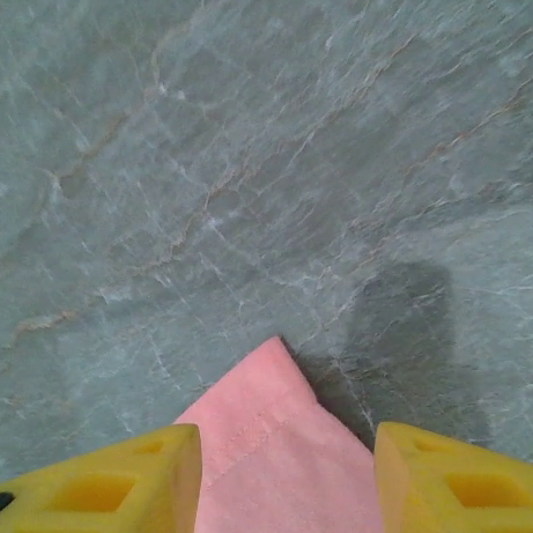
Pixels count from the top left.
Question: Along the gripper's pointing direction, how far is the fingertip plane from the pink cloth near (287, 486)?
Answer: ~0.03 metres

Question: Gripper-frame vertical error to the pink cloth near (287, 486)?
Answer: down: 0.05 metres

